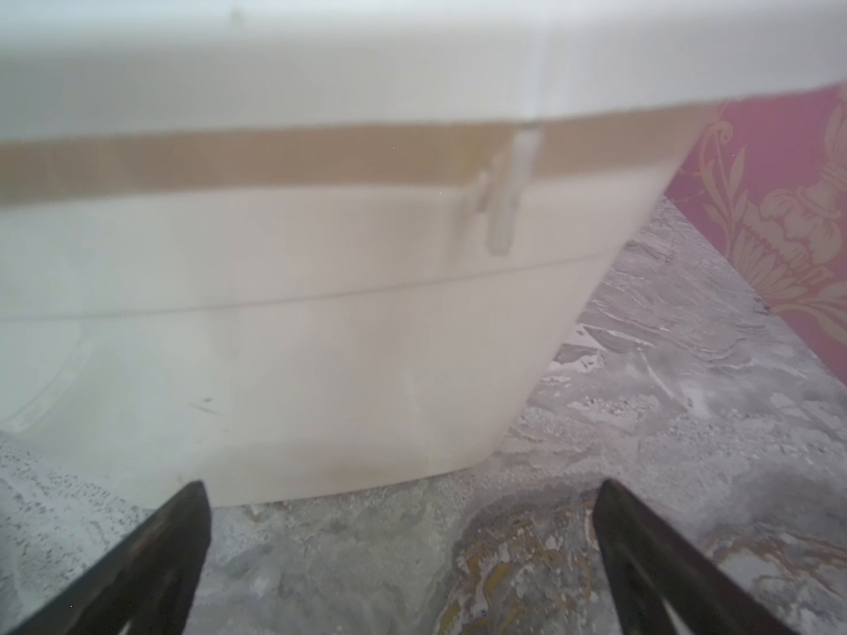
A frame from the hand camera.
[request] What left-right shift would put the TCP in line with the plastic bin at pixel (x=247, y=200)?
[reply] Probably 0.021 m left.
